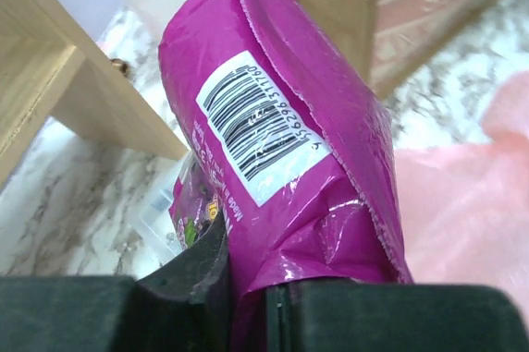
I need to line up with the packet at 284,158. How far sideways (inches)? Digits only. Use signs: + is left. -0.3
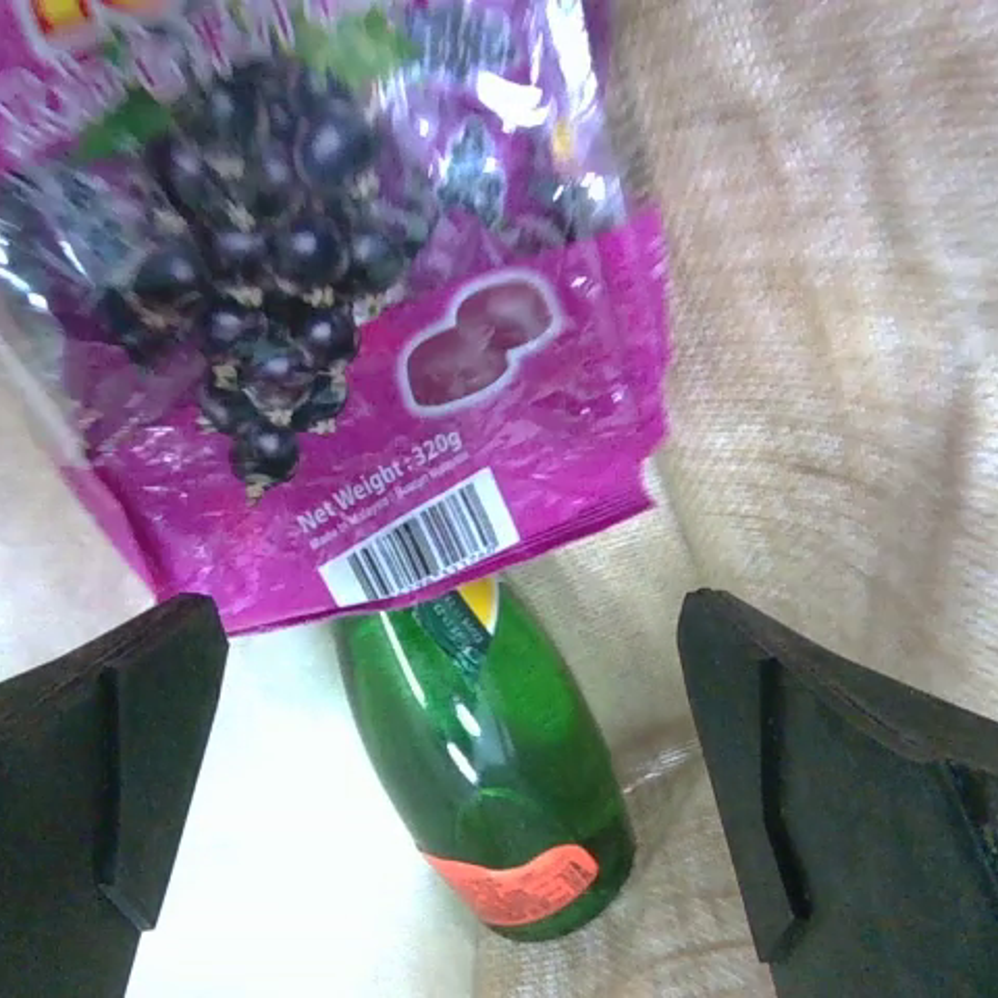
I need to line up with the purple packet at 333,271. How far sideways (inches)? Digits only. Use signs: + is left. 0.9
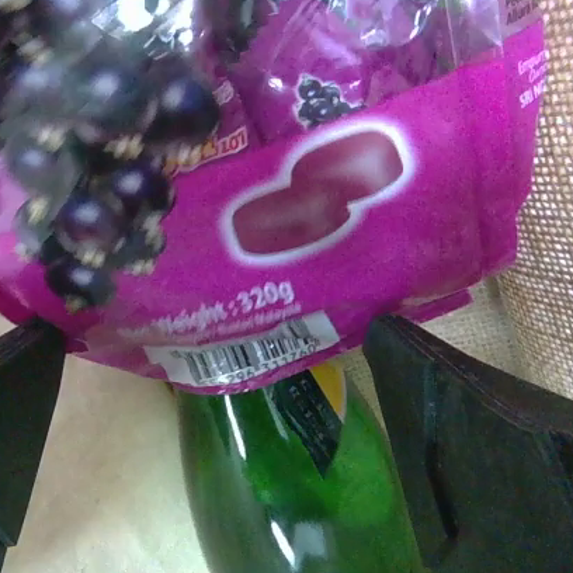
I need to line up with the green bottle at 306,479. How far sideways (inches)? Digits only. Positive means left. -1.0
